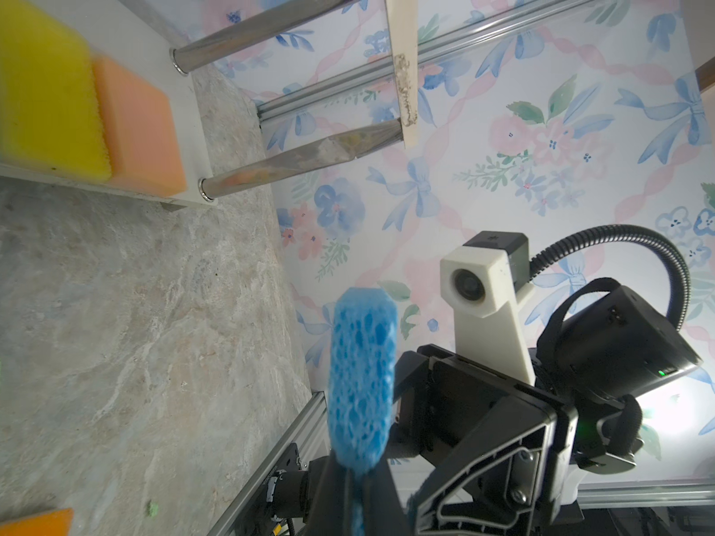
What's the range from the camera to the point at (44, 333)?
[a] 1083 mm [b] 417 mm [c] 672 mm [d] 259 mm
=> [d] 259 mm
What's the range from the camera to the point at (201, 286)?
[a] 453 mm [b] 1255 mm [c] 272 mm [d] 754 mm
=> [a] 453 mm
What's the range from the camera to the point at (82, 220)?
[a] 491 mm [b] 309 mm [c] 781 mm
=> [b] 309 mm
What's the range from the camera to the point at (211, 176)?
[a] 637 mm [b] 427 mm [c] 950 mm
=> [b] 427 mm
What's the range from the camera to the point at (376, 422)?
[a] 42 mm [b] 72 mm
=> [b] 72 mm
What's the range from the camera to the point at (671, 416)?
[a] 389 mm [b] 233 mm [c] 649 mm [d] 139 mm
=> [c] 649 mm
